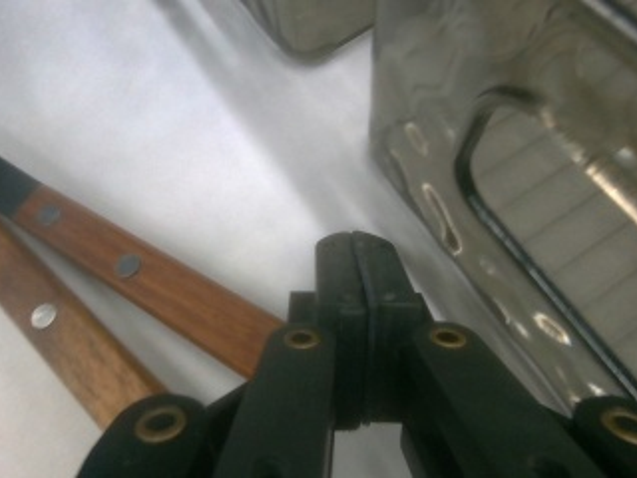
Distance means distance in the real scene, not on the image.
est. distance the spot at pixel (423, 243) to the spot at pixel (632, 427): 3 in
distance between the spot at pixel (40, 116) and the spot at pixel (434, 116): 5 in
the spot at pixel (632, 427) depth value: 2 in
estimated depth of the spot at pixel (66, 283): 5 in
